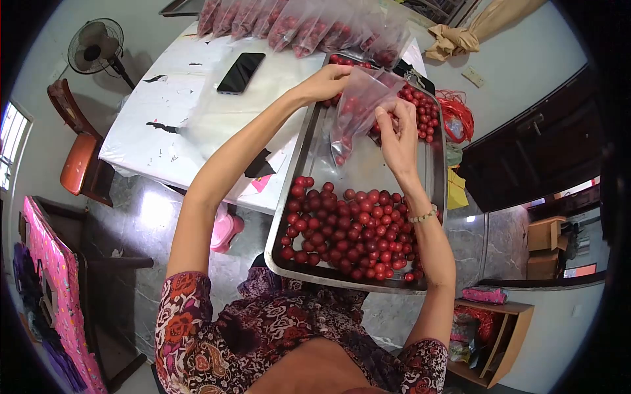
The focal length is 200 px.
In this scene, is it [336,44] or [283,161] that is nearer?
[283,161]

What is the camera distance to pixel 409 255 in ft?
1.322

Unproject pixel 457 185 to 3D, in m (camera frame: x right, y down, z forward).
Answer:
(1.090, -0.071, 1.169)

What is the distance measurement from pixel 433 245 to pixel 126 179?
1.741 metres

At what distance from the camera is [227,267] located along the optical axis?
3.657 ft

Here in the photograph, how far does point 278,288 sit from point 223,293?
80.4cm

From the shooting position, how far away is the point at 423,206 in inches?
10.98

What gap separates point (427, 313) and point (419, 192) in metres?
0.206

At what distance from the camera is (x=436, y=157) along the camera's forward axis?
464 mm

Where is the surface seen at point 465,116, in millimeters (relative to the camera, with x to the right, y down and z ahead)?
(1003, -500, 914)

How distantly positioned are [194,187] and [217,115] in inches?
9.02

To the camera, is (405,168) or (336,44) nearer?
(405,168)

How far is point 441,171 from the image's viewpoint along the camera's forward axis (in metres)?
0.444

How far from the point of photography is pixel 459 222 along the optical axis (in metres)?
1.480

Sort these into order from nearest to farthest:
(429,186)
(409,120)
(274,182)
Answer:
(409,120), (274,182), (429,186)

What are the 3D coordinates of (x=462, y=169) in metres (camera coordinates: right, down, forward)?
(1.492, -0.250, 1.504)

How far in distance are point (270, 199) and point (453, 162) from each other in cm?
116.3

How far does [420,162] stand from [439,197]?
116mm

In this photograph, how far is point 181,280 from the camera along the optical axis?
188 mm

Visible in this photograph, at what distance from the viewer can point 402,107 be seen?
259 mm

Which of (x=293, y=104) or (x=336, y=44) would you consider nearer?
(x=293, y=104)

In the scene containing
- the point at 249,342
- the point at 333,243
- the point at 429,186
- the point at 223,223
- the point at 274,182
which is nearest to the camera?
the point at 249,342

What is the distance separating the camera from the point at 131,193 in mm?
1064
